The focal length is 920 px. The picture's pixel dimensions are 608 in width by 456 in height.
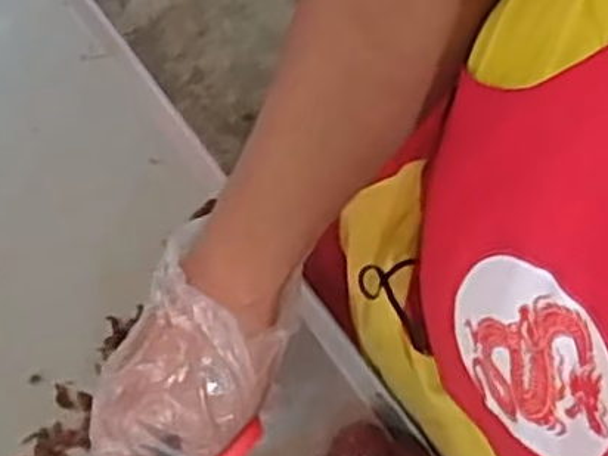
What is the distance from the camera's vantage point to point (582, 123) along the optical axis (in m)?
0.33

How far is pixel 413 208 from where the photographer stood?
1.832ft

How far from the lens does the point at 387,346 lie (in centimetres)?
59.4

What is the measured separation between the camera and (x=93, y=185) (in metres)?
0.66

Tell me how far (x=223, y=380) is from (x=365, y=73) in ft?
0.56

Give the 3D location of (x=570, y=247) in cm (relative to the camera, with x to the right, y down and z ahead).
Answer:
(9.8, 0.6, 34.5)

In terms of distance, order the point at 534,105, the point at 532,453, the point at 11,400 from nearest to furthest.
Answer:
the point at 534,105, the point at 532,453, the point at 11,400

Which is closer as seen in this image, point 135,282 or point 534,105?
point 534,105

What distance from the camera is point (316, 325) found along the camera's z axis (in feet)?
2.10

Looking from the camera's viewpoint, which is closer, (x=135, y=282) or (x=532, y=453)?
(x=532, y=453)

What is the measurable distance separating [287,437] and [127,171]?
0.715 ft

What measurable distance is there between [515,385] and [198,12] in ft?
4.28

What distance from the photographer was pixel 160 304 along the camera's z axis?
19.29 inches

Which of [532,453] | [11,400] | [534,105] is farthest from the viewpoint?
[11,400]

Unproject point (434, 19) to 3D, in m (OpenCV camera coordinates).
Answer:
(0.064, -0.103, 0.447)

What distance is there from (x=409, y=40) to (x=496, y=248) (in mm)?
118

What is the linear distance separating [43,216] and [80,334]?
0.09 metres

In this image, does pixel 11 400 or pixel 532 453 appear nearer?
pixel 532 453

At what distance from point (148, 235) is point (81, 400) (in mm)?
121

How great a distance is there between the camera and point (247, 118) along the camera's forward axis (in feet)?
5.08

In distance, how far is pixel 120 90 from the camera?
26.54 inches

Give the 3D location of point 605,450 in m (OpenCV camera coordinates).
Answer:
(0.114, 0.083, 0.363)

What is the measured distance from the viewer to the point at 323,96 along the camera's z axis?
1.477ft
